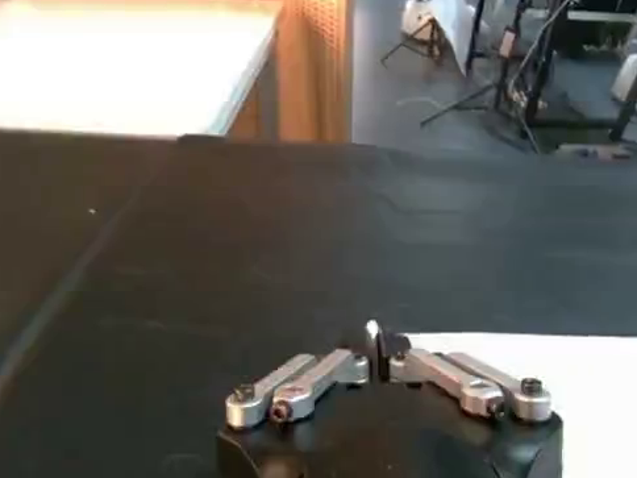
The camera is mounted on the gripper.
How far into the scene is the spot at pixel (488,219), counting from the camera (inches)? about 12.0 in
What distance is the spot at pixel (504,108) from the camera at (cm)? about 234.7 cm
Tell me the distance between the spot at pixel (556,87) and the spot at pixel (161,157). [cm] about 300.5 cm
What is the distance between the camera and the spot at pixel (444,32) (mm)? about 2737 mm
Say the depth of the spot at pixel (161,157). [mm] about 371 mm
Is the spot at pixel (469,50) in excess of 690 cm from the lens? no
